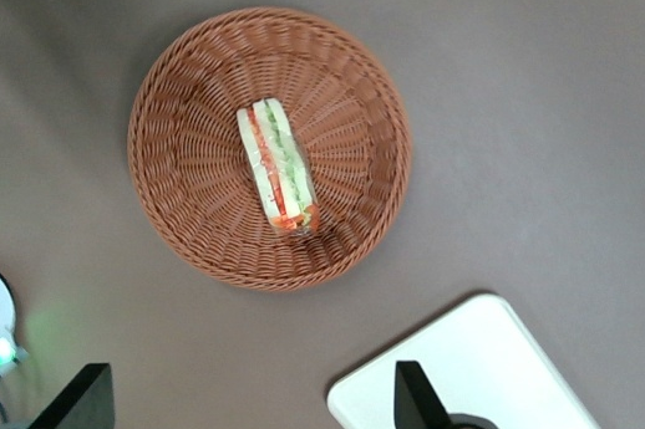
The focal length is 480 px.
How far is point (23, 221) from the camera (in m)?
0.592
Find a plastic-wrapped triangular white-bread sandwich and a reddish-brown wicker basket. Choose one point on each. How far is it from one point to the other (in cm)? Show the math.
Plastic-wrapped triangular white-bread sandwich: at (282, 178), depth ≈ 45.5 cm
Reddish-brown wicker basket: at (240, 57), depth ≈ 51.4 cm
Difference in the image plane ≈ 14.1 cm
Depth difference = 51.4 − 45.5 = 5.9 cm
Distance = √(difference in the image plane² + depth difference²) = √(14.1² + 5.9²) = 15.3 cm
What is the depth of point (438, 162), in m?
0.545
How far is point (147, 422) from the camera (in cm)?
66.4
